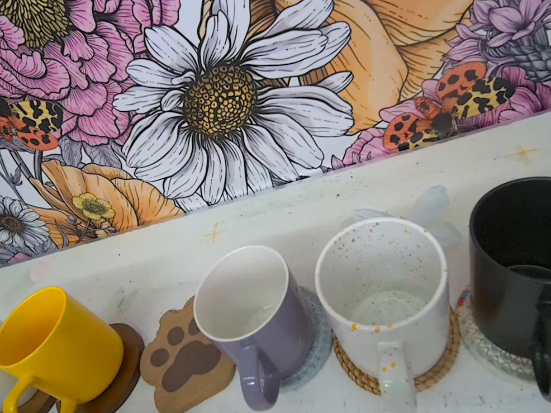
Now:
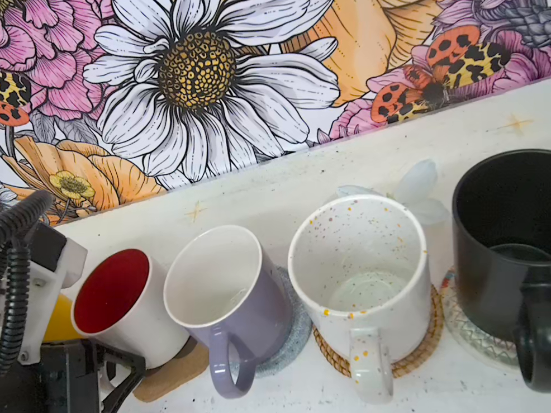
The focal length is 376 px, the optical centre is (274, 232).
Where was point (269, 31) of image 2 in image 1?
[289, 65]
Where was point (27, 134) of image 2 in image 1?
[55, 158]
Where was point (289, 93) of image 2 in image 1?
[306, 122]
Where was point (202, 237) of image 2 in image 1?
[228, 257]
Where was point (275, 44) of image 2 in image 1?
[295, 78]
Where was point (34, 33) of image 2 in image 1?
[70, 66]
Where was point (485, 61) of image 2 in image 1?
[491, 94]
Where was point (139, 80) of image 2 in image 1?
[165, 108]
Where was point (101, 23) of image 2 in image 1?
[133, 57]
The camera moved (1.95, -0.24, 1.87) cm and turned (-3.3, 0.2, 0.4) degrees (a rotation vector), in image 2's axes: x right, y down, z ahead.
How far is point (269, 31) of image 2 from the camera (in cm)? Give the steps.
Same point in image 1: (289, 65)
Lens distortion: small, but non-square pixels can throw off triangulation
Estimated depth ≈ 40.2 cm
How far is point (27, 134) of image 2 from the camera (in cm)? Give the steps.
Same point in image 1: (55, 158)
Lens distortion: small, but non-square pixels can throw off triangulation
Estimated depth ≈ 52.0 cm
